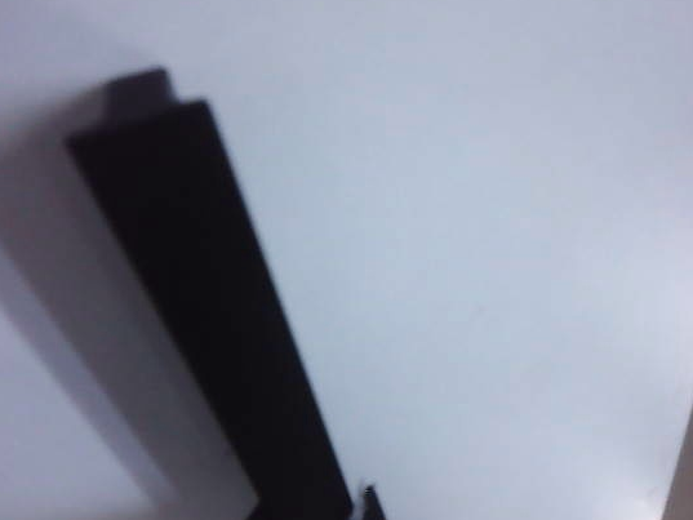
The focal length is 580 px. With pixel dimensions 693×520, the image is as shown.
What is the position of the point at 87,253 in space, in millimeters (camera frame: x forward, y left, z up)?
(107, 46, 1)

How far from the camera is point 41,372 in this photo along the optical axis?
11.6 centimetres

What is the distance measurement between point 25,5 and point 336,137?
0.05m

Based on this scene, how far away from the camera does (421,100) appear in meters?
0.11

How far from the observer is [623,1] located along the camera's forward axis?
108mm

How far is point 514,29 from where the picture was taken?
0.10 metres

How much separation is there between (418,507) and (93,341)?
10.3 centimetres

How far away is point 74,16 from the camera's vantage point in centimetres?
8.8

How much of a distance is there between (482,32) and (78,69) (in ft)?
0.22

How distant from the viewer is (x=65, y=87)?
9.3 centimetres

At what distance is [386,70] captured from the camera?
0.338 ft

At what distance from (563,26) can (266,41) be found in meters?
0.06

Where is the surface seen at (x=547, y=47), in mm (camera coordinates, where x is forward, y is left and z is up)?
(108, -37, 40)

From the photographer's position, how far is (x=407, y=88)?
0.11 metres

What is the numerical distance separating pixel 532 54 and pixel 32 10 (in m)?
0.08

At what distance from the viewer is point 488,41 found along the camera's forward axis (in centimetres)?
10.5

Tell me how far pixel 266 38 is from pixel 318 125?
17 millimetres

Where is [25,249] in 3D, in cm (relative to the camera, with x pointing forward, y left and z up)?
(10.4, 5.5, 0.2)
